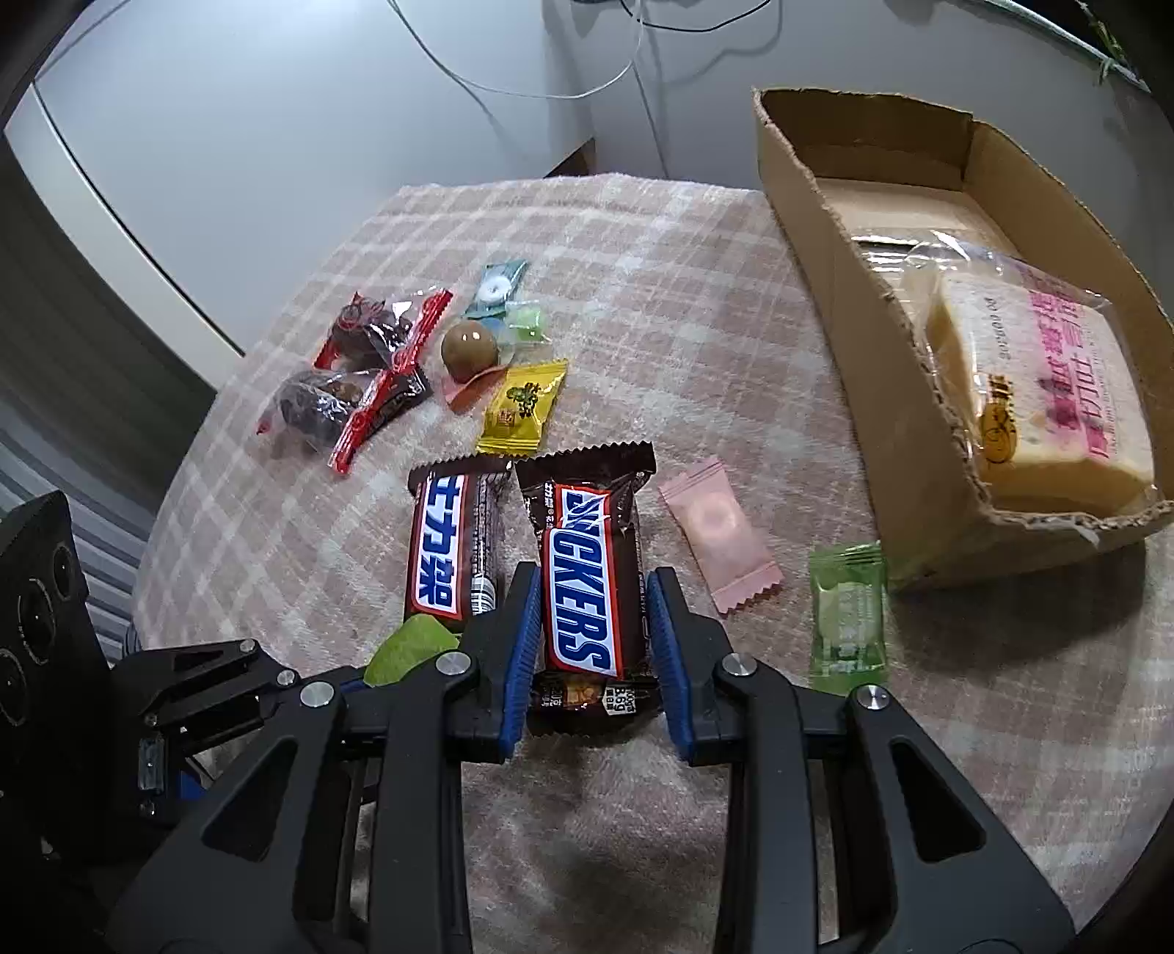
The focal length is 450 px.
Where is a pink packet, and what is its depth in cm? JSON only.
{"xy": [731, 555], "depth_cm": 12.9}
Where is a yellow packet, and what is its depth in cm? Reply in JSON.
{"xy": [519, 409], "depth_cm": 17.1}
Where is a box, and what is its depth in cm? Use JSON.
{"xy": [845, 164], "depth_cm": 20.1}
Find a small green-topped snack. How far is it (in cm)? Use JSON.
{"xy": [850, 657], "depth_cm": 10.7}
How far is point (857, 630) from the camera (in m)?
0.109
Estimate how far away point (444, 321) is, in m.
0.232
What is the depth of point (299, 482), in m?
0.200
